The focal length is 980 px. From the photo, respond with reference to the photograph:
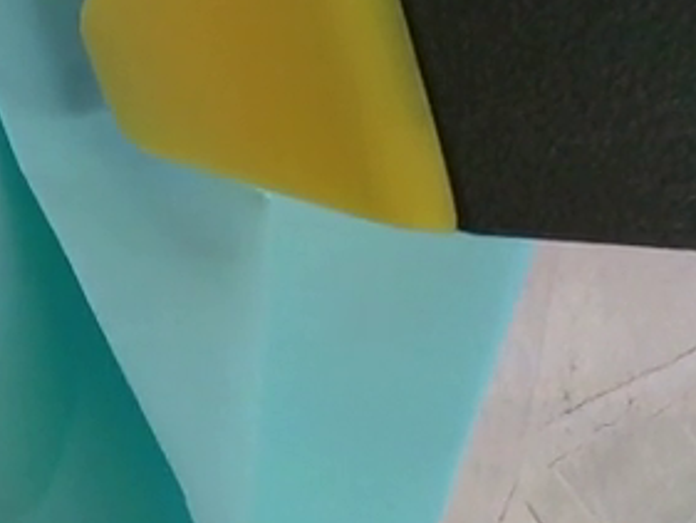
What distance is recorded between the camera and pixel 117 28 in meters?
0.090

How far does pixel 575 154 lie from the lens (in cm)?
7.1

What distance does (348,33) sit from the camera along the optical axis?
0.233 ft

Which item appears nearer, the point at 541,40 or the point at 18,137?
the point at 541,40

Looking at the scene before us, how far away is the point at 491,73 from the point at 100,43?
4.1 centimetres

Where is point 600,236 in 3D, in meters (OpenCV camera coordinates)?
(0.018, -0.002, 0.074)

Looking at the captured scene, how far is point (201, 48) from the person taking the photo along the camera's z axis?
82 millimetres

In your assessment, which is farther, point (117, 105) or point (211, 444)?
point (211, 444)

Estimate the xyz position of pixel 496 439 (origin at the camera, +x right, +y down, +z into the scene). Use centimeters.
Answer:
(2.4, 2.9, 15.9)

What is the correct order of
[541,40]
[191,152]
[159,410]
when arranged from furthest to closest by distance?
1. [159,410]
2. [191,152]
3. [541,40]

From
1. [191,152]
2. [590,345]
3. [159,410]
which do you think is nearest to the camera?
[191,152]

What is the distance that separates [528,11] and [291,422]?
0.073 m

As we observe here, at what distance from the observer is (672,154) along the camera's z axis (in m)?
0.069

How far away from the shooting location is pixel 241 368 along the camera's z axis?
0.120 metres

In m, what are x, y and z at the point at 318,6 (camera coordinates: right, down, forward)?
(-0.002, -0.018, 0.072)

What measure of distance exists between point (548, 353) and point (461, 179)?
10.2cm

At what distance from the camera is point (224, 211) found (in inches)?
4.57

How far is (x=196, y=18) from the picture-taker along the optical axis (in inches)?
3.20

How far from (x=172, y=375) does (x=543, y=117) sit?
59 millimetres

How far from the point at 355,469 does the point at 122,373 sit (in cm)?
4.2

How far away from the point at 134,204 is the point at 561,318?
0.090m

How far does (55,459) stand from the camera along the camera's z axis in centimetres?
10.1
